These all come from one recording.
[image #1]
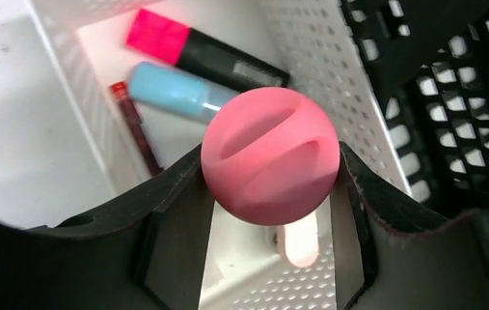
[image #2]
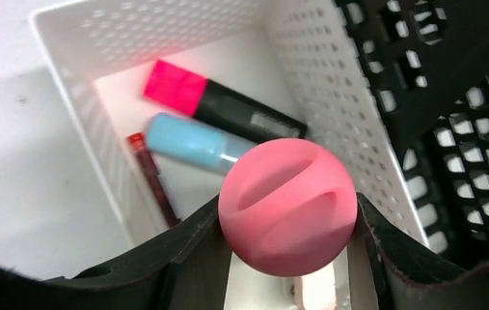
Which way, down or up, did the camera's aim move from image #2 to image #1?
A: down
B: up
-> A
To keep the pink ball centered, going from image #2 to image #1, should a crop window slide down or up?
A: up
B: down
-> A
